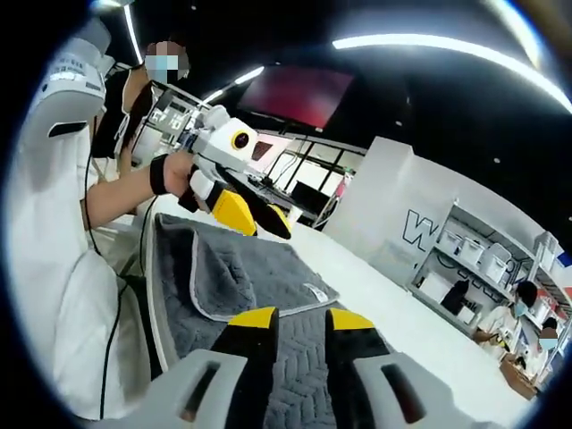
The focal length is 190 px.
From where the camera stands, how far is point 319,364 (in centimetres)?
16.9

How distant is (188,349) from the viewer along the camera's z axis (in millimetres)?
108

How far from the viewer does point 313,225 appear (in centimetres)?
310.2

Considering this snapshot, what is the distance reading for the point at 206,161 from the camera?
200 millimetres

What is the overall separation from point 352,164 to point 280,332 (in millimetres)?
4160

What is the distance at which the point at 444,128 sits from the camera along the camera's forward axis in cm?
178.0

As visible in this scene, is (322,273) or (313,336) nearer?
(313,336)

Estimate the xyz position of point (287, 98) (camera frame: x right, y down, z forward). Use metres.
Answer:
(-0.048, -0.596, 0.755)

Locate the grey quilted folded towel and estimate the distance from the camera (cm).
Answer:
(240, 269), 25.2 cm

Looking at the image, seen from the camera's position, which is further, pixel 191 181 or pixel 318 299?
pixel 318 299

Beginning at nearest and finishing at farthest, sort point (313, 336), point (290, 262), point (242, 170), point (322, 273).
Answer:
point (313, 336), point (242, 170), point (290, 262), point (322, 273)

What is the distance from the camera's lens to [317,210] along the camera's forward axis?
12.122 feet

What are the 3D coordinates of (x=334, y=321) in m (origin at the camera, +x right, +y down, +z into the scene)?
(0.020, 0.053, 0.091)

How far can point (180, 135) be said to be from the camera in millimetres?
5142

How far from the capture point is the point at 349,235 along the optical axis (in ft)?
9.600

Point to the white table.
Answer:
[384, 296]

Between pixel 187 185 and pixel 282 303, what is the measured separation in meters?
0.220

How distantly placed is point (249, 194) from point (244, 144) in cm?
7.0

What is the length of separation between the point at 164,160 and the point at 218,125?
0.323 feet
